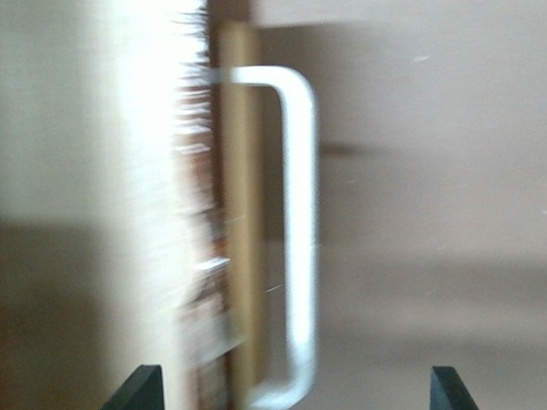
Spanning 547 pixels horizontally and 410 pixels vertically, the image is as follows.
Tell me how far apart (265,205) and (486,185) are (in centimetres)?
17.2

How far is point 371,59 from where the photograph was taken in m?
0.34

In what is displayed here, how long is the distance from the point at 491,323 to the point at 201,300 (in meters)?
0.23

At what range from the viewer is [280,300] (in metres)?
0.39

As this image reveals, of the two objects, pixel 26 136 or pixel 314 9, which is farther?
pixel 26 136

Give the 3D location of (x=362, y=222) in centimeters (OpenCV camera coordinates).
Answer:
(7.1, 1.4, 35.5)

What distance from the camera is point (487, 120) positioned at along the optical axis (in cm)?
31.5

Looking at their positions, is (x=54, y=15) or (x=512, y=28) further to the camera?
(x=54, y=15)

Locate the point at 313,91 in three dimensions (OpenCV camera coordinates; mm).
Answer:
(31, -88, 353)

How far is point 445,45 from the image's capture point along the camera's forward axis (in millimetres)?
318

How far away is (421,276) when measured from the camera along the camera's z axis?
1.133ft

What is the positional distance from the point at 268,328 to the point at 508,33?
0.966 ft

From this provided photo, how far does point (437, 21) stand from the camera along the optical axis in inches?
12.51

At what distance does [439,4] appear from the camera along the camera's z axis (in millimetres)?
316

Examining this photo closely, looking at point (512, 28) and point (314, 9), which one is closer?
point (512, 28)

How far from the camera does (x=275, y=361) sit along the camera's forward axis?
396mm

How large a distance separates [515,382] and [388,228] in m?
0.15
